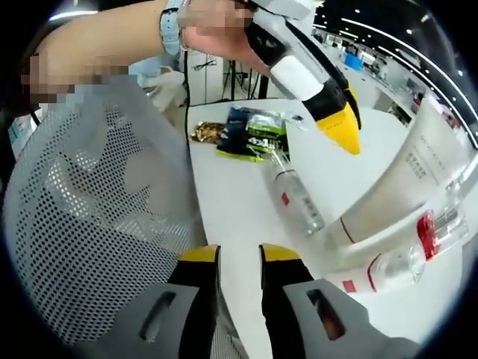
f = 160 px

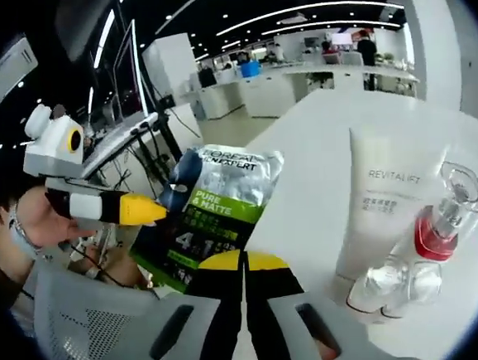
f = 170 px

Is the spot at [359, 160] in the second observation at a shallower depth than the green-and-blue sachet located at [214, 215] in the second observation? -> yes
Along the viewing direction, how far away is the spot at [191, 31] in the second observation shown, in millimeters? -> 3360
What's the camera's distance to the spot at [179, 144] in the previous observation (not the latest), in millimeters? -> 239
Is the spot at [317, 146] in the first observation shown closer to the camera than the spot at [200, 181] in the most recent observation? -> no
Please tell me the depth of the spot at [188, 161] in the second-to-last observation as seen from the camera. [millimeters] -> 240
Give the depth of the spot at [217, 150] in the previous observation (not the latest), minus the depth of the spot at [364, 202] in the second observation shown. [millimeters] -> 164
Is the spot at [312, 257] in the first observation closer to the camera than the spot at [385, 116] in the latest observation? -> yes
